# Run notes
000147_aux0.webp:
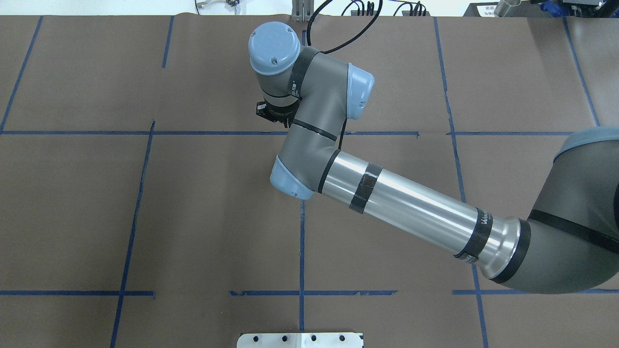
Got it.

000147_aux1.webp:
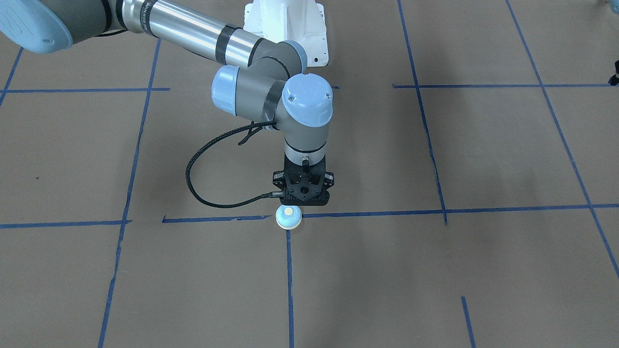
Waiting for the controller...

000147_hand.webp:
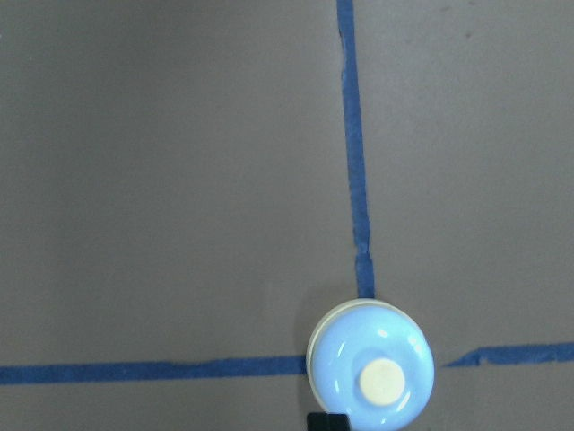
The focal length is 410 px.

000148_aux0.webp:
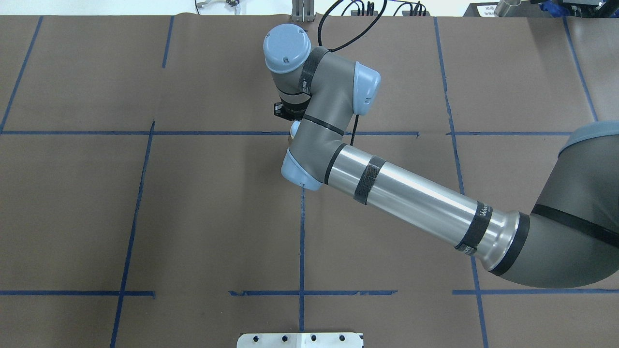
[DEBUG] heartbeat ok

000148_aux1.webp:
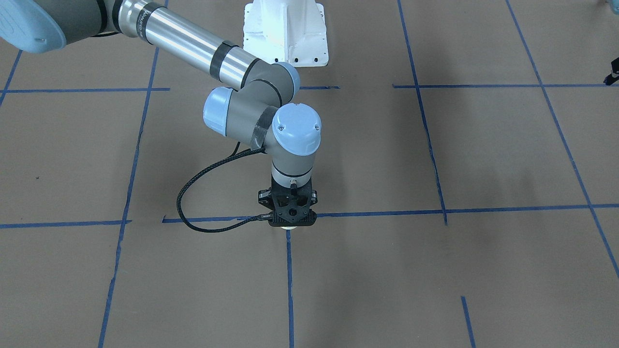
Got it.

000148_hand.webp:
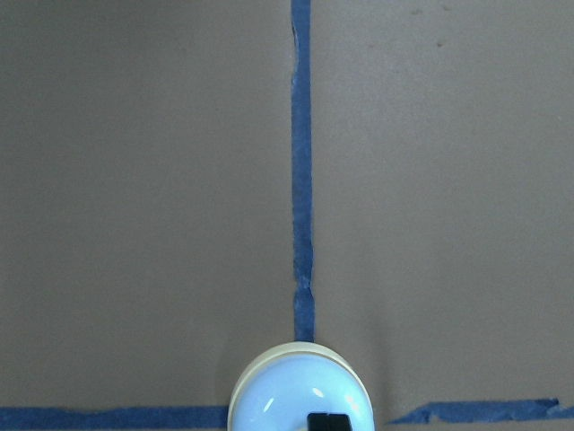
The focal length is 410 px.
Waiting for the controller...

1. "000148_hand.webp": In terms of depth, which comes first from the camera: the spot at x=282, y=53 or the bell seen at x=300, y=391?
bell seen at x=300, y=391
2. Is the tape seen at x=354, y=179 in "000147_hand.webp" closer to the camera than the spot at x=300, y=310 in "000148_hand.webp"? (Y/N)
N.
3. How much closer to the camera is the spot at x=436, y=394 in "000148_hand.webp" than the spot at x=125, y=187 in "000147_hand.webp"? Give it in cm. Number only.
4.1
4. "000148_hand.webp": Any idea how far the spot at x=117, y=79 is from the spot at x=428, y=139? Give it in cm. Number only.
16.0
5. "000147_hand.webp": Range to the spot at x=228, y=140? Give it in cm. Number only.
24.5
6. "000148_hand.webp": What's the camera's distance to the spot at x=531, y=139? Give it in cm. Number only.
21.9
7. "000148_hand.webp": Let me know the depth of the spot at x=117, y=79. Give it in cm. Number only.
20.7
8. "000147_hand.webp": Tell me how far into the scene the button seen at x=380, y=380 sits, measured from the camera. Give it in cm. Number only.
18.5
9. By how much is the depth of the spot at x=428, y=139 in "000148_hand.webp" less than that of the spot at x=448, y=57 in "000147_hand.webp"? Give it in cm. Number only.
3.7
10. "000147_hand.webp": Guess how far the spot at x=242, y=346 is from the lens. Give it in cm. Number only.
22.9
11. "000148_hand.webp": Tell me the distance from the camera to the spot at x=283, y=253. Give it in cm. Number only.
20.3
